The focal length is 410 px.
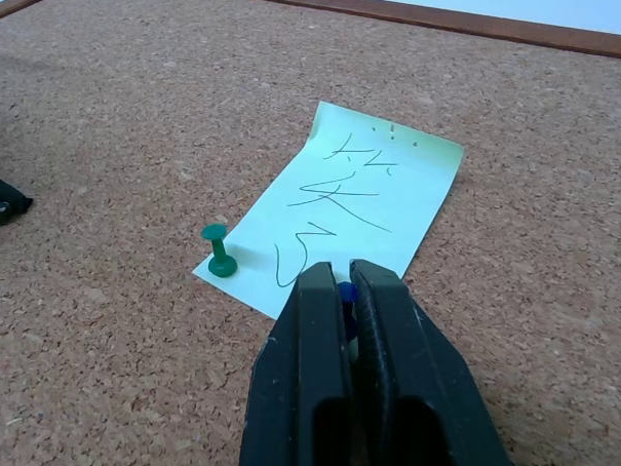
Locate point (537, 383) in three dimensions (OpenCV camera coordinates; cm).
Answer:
(4.9, 3.3, 8.7)

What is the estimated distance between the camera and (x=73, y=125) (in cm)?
16.2

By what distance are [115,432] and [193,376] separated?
1.9 cm

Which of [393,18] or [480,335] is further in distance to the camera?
[393,18]

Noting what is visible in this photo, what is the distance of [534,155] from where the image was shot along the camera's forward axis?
135 millimetres

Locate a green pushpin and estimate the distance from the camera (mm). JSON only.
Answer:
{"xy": [220, 249], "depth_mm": 106}

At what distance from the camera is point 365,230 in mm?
117

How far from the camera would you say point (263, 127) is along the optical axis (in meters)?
0.152

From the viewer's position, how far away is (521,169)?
0.428ft

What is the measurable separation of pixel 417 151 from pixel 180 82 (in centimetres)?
11.1

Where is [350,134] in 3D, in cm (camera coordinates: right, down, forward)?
(1.4, -3.4, 14.1)

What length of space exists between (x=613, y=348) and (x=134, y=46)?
0.231m

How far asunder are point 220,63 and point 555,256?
159 millimetres

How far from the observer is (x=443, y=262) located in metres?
0.109

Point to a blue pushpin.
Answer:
[345,294]

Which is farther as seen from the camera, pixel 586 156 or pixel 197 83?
pixel 197 83

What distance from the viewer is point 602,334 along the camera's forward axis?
0.307ft

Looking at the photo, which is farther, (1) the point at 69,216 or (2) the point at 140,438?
(1) the point at 69,216

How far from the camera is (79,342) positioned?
9.9 cm
